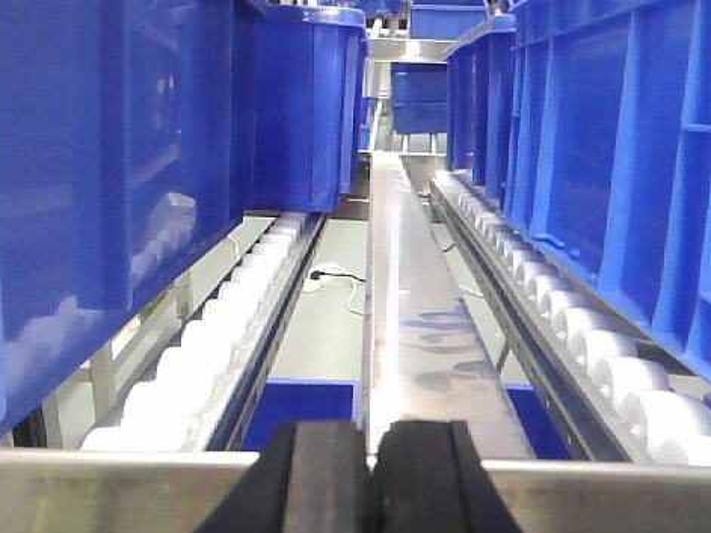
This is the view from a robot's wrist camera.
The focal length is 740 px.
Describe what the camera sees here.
A flow rack with blue bins on white roller tracks either side of a long metal strip, with dark gripper fingers at the bottom edge.
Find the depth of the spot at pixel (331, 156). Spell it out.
sixty-three centimetres
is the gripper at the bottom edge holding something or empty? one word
Empty
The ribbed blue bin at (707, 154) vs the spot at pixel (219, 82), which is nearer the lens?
the ribbed blue bin at (707, 154)
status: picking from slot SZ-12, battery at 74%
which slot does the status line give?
SZ-12
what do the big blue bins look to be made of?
Plastic
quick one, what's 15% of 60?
9
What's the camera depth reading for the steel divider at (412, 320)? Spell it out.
thirty-six centimetres
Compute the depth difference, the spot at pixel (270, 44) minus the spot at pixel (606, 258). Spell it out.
twenty-six centimetres
